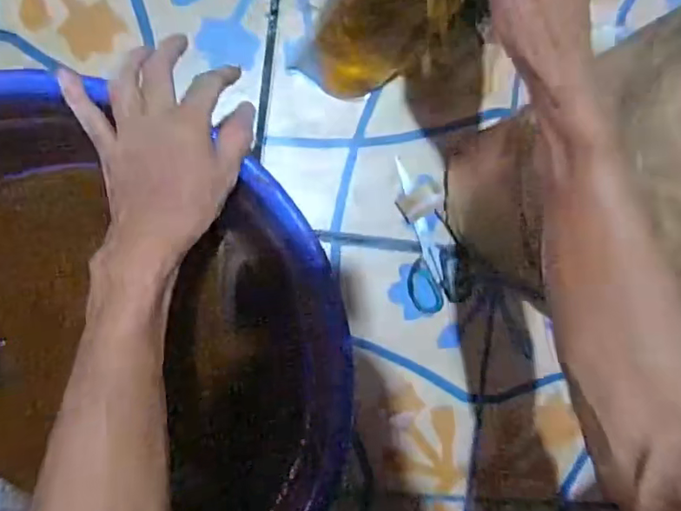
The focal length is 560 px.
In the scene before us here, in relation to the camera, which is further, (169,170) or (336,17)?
(336,17)

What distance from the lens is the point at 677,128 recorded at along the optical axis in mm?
331

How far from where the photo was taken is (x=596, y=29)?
582 millimetres

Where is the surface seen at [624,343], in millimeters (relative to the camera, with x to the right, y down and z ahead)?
(160, 50, 315)

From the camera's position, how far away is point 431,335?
0.57 metres

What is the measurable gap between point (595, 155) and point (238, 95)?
336 mm

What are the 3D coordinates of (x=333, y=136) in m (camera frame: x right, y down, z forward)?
(-0.007, -0.117, 0.543)

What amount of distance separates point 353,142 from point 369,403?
26.3cm

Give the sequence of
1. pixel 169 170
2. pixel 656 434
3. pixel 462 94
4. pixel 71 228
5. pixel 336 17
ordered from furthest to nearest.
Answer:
pixel 462 94
pixel 71 228
pixel 336 17
pixel 169 170
pixel 656 434

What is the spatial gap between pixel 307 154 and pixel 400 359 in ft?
0.73

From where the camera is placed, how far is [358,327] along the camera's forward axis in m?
0.56

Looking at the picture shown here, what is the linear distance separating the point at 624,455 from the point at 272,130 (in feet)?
1.29

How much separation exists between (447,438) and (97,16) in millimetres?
533

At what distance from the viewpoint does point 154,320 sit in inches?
12.65

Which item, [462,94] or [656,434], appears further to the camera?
[462,94]

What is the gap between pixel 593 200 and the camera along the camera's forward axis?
32.6 centimetres

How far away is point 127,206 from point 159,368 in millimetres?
100

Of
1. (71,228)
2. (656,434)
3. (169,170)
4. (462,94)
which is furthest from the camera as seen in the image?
(462,94)

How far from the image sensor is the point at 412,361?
1.855 feet

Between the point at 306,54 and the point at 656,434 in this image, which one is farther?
the point at 306,54

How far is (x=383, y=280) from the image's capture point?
559 mm

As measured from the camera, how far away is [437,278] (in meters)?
0.56

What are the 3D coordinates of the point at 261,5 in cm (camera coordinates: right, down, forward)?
(-7.6, -24.1, 52.9)
